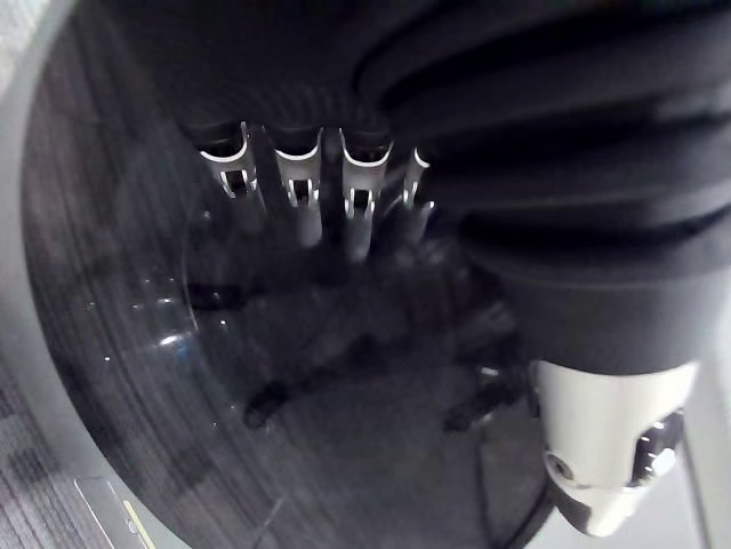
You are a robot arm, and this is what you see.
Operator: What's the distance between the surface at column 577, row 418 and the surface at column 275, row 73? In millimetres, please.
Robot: 100 mm.
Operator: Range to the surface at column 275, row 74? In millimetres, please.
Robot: 71 mm.
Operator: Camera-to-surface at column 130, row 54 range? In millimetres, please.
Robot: 201 mm.
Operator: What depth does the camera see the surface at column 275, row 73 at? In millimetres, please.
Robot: 71 mm.
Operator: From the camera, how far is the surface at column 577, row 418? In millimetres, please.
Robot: 80 mm.
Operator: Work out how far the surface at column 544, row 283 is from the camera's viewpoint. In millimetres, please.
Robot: 62 mm.
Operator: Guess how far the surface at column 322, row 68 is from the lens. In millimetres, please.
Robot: 66 mm.
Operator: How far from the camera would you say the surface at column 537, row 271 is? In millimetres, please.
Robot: 62 mm.
